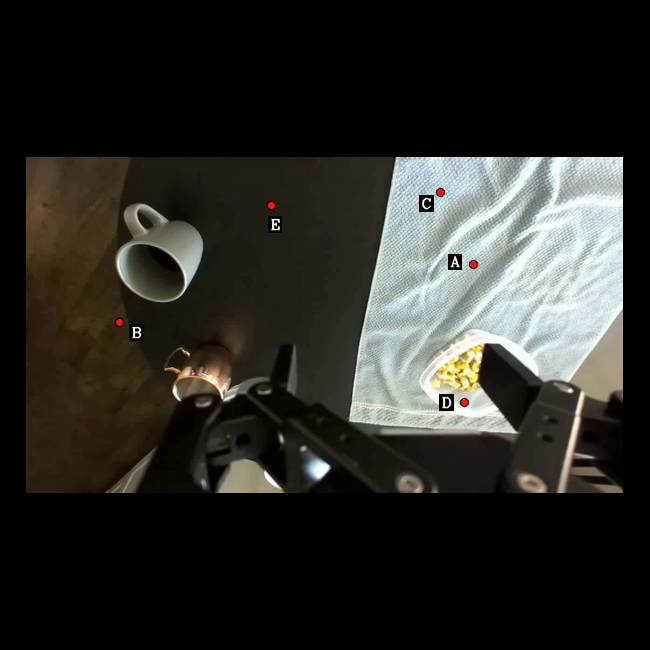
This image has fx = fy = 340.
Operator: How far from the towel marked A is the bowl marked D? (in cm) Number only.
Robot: 31.2
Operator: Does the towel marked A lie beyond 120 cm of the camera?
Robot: Nope
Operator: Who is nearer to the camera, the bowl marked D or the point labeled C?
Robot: point labeled C
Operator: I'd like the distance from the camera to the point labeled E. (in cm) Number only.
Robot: 48.9
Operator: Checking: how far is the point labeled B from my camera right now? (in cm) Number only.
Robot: 164.1
